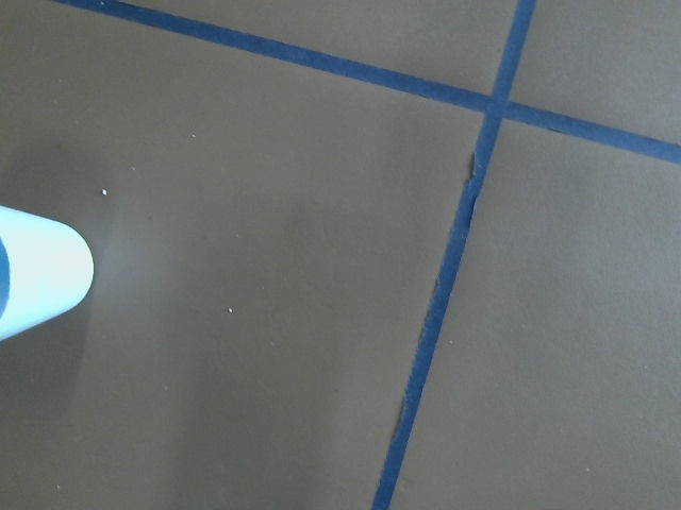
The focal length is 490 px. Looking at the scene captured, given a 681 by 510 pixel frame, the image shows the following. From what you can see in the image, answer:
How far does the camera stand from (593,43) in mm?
281

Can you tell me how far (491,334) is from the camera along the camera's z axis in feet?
0.95

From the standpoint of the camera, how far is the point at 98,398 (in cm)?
30.8

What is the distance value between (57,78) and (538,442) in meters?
0.37

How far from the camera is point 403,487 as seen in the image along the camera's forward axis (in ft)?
0.97

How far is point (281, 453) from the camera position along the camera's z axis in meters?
0.30

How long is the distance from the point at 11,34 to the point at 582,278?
37.8cm

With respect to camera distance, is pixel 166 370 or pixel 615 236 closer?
pixel 615 236

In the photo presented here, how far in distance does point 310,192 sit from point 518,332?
14.8cm

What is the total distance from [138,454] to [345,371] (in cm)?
14.0

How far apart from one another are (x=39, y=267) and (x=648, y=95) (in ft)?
1.12

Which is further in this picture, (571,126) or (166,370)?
(166,370)

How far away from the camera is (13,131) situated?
307 mm

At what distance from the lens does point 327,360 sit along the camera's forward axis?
29.8 cm

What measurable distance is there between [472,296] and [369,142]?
110 mm

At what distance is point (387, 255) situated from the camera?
0.29 m

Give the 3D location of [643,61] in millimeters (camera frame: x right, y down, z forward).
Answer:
(172, -110, 279)

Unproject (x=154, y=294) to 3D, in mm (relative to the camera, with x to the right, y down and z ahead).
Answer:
(-115, 26, 304)

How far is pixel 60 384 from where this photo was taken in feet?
1.02

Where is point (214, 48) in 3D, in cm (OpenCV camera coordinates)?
(-7.7, -12.4, 29.7)
